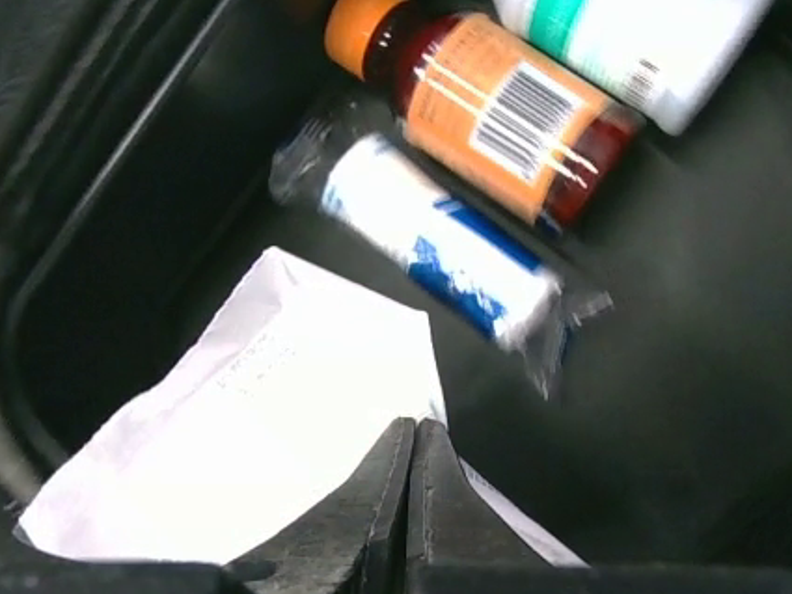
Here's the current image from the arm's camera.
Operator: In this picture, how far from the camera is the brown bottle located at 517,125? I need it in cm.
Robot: 20.7 centimetres
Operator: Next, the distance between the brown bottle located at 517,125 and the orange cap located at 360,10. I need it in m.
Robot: 0.064 metres
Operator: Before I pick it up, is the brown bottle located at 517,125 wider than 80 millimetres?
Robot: nope
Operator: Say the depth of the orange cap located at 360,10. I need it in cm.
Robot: 22.4 centimetres
